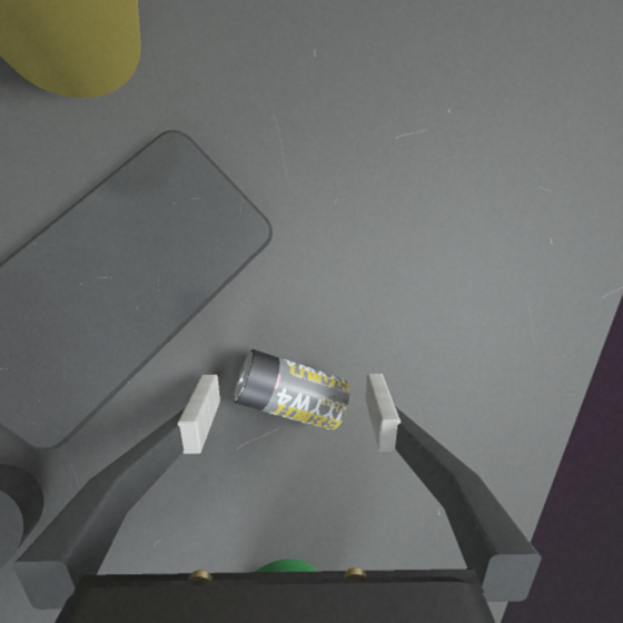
Query: Any idea how far the phone located at (x=117, y=284) is from pixel (x=330, y=333) (m)? Answer in JSON.
Result: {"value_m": 0.105}
Query: What is the true 3D distance from the battery located at (x=292, y=391) to pixel (x=258, y=122) (m)? Answer in JSON.
Result: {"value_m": 0.135}
Query: Next, the distance between pixel (x=607, y=474) and pixel (x=299, y=17). Use m. Answer in JSON.
Result: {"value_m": 0.525}
Query: Does the battery located at (x=292, y=391) or pixel (x=299, y=17) sit farther from the camera? Answer in JSON.
Result: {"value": "pixel (x=299, y=17)"}
Query: What's the distance from my viewpoint to pixel (x=582, y=368) (m)? Answer in JSON.
Result: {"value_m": 0.245}
Query: From where the camera is, is the phone located at (x=117, y=284) the more distant one compared to pixel (x=330, y=333)? Answer in JSON.
Result: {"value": false}
Query: Pixel (x=615, y=621) is how far from the camera (m)? Answer in JSON.
Result: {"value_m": 0.332}
